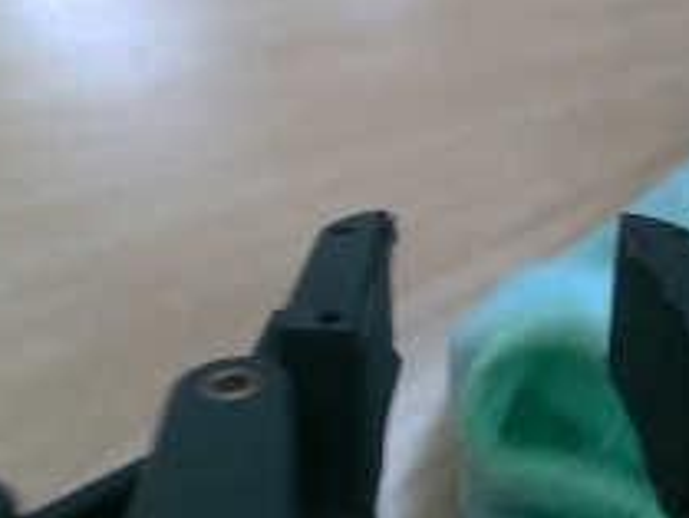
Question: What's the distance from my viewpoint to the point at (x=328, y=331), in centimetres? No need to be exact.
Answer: 8 centimetres.

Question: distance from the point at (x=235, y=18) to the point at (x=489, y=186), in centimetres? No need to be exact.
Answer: About 11 centimetres, straight-line.

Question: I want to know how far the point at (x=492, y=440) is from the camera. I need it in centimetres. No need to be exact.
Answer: It's about 14 centimetres away.

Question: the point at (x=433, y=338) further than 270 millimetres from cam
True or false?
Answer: false

